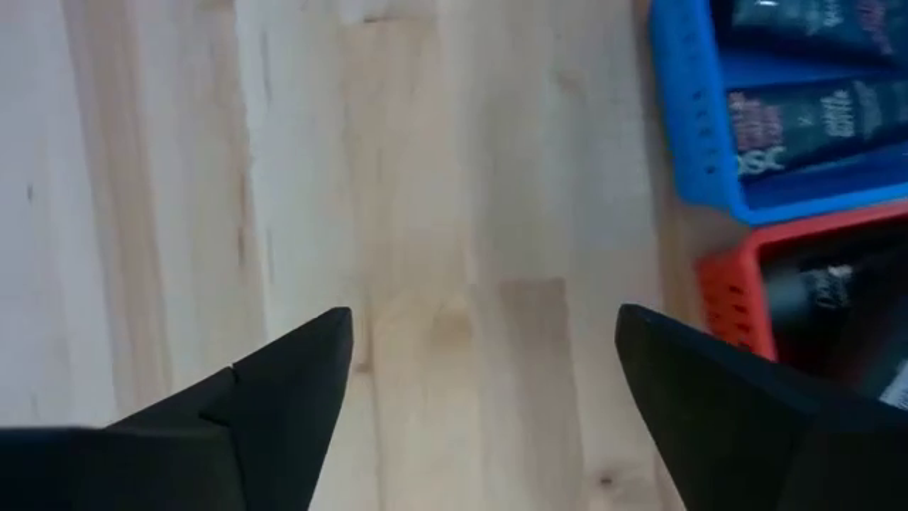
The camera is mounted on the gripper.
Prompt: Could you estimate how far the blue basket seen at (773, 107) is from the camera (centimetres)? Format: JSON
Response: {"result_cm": 18.8}

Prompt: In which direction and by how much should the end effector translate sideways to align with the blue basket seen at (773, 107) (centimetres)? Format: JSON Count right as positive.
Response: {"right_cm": 12.1}

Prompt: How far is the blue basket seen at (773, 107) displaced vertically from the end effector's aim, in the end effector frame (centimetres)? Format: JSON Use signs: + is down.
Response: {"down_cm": -4.6}

